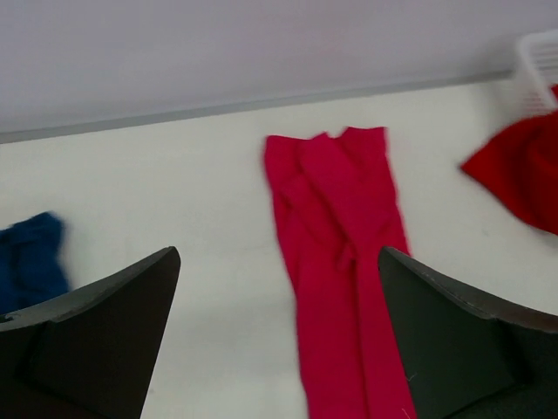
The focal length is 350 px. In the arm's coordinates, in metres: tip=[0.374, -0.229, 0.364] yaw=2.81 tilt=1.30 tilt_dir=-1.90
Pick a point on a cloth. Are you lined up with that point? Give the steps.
Cloth: at (332, 185)
Where the gripper would land if lowered straight down: (269, 330)
Error right in the picture ≈ 0.094 m
Error up in the picture ≈ 0.201 m
Picture right, in the arm's axes = (cos(yaw), sin(yaw)) = (cos(2.81), sin(2.81)) = (-0.946, 0.326)
Picture up, in the arm's axes = (-sin(yaw), cos(yaw)) = (-0.326, -0.946)
Move = error right × picture right + error up × picture up = 0.094 × (-0.946, 0.326) + 0.201 × (-0.326, -0.946) = (-0.154, -0.160) m
Goal = tip + move = (0.374, -0.229) + (-0.154, -0.160) = (0.220, -0.389) m
Length of the move = √((-0.154)² + (-0.160)²) = 0.222 m
Lined up (within 0.02 m)? 0.222 ≥ 0.02, so no
